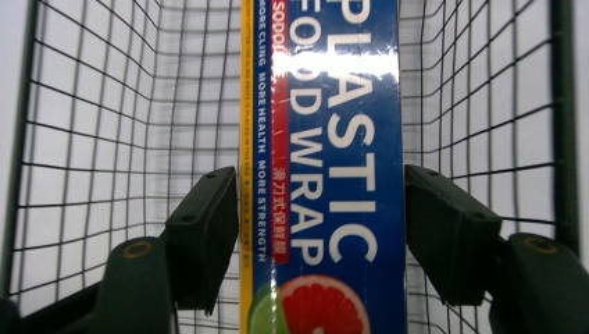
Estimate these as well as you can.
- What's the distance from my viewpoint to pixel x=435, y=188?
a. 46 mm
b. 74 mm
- b. 74 mm
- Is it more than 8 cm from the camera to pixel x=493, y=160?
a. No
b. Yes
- b. Yes
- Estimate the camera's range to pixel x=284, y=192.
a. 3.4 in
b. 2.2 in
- a. 3.4 in
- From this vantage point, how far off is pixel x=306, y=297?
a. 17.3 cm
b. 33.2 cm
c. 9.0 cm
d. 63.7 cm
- c. 9.0 cm
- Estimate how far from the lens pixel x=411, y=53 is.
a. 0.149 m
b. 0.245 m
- a. 0.149 m
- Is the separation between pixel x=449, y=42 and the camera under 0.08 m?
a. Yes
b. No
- b. No
